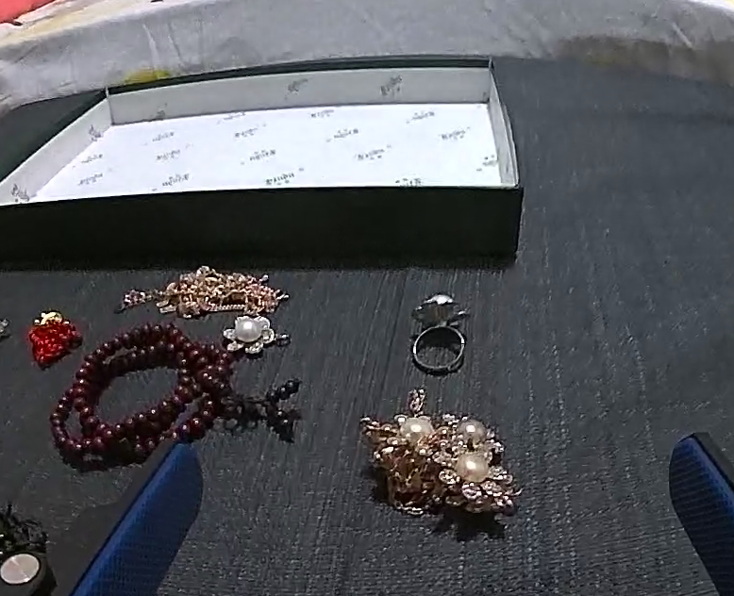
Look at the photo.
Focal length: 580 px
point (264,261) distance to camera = 10.7 in.
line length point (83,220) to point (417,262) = 6.8 in.
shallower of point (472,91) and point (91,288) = Point (91,288).
